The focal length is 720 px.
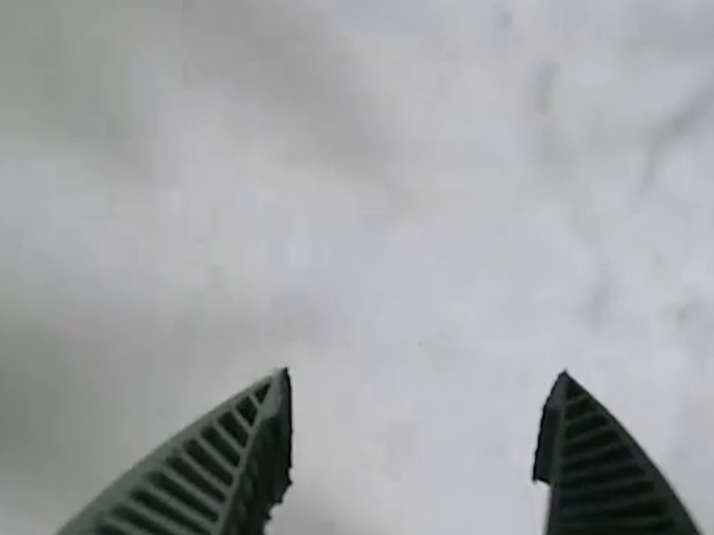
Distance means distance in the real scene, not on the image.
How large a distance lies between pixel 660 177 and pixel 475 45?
48mm

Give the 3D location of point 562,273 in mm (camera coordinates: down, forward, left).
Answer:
(1, 161, -45)

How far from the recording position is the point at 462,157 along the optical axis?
141 mm

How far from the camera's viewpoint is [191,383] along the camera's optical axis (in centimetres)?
17.2

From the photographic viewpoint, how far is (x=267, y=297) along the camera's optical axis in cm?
15.8

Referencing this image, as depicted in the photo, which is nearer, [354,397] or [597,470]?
[597,470]

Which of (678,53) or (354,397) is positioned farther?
(354,397)

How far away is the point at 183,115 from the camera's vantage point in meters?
0.13

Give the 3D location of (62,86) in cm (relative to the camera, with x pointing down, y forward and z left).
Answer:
(-3.2, 12.3, 5.1)

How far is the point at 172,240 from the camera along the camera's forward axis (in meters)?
0.15

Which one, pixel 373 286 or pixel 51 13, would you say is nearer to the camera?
pixel 51 13

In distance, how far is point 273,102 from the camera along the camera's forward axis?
130 millimetres

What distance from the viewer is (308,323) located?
16.2cm

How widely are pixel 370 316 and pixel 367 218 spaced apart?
0.084 ft

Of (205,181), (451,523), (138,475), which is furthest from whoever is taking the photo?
(451,523)

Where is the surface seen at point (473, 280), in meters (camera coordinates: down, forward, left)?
(0.003, 0.160, -0.026)

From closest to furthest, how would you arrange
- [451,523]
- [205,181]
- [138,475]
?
1. [138,475]
2. [205,181]
3. [451,523]

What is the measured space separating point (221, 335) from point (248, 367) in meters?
0.01

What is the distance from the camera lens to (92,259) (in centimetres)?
14.7

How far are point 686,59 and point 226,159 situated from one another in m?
0.09

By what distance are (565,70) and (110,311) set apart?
106 millimetres

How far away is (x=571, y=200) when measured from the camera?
0.15m

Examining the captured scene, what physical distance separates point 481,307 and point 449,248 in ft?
0.06
